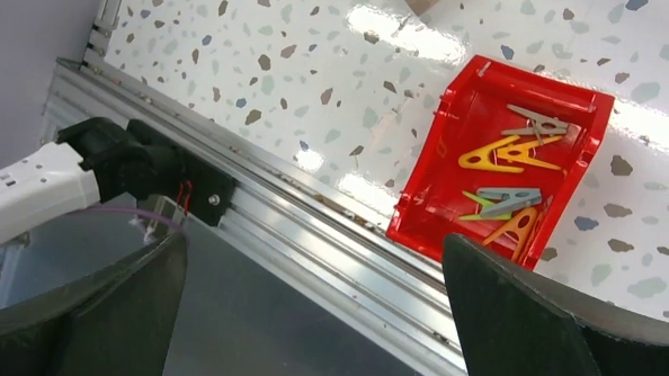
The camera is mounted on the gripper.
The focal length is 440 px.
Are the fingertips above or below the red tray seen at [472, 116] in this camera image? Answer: below
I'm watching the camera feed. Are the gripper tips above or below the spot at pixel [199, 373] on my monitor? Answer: above
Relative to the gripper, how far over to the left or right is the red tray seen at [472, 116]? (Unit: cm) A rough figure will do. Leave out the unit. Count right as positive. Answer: +15
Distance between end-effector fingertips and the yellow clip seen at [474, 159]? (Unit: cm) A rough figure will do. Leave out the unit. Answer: 32
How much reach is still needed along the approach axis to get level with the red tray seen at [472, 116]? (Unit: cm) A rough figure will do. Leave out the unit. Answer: 25
